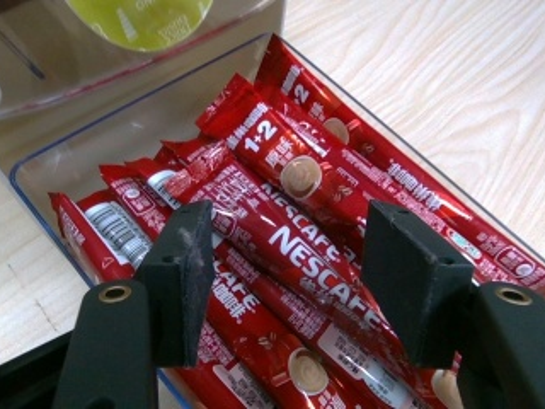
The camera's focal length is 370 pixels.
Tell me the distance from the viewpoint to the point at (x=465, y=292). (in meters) 0.069
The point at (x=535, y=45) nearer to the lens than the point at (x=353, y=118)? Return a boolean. False
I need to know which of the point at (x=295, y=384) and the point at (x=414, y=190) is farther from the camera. point at (x=414, y=190)
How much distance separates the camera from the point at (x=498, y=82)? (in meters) 0.299
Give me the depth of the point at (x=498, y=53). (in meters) 0.320
